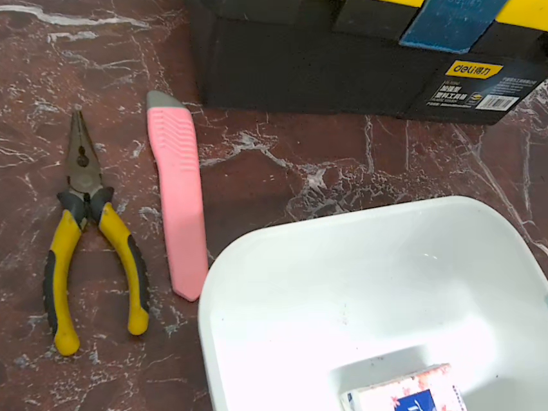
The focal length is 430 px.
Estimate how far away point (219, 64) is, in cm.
31.9
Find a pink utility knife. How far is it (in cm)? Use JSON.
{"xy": [169, 122], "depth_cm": 32.8}
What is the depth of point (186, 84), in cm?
37.3
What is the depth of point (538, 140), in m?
0.505
